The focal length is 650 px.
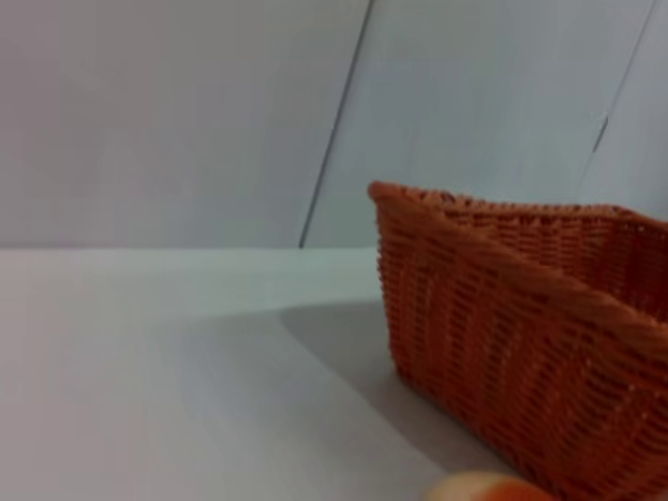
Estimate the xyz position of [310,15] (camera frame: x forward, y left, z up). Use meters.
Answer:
(0.387, 0.014, 0.138)

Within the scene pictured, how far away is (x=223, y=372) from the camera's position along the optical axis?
0.30 metres

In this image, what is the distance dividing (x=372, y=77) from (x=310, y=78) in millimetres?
47

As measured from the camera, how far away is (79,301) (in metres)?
0.32

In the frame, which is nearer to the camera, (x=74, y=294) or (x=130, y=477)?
(x=130, y=477)

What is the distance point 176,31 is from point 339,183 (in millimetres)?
155

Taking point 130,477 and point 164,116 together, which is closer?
point 130,477

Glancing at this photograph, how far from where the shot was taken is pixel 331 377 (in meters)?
0.33

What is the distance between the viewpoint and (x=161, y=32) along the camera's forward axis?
0.34 m

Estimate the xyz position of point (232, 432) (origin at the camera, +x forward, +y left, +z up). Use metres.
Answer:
(0.261, 0.041, -0.073)

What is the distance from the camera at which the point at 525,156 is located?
21.76 inches

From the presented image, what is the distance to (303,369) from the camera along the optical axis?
1.063 feet

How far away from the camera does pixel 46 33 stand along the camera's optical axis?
314 millimetres

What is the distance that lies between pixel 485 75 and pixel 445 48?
4.8 cm

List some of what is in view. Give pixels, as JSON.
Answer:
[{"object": "pastry", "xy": [487, 494]}]

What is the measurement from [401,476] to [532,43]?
360 millimetres

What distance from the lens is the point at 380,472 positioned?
0.27 m

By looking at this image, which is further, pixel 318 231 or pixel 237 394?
pixel 318 231
